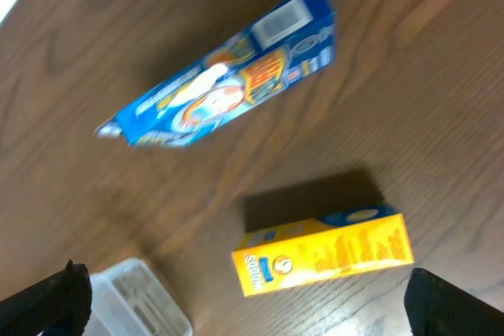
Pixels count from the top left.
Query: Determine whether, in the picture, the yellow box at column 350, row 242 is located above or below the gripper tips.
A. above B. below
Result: A
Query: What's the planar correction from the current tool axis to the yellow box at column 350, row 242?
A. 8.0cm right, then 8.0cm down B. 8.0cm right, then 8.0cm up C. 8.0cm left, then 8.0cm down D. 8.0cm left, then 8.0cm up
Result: A
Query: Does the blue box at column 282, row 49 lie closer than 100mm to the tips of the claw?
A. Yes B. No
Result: B
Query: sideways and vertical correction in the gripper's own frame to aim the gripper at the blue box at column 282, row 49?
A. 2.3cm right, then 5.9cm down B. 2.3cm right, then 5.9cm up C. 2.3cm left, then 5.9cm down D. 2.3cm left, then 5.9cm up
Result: B
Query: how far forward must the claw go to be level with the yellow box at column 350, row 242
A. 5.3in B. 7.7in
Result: A
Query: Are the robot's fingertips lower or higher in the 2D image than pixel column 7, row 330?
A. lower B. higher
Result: B
